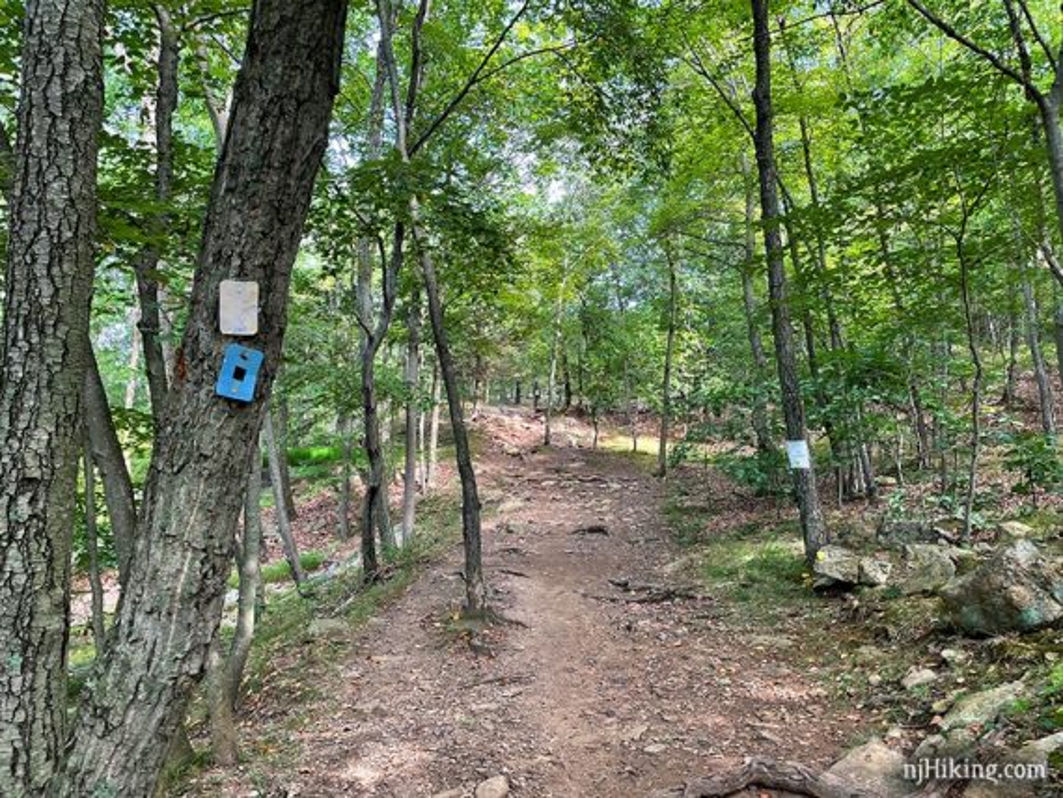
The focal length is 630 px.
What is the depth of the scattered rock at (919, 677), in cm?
427.7
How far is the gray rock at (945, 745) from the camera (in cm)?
313.5
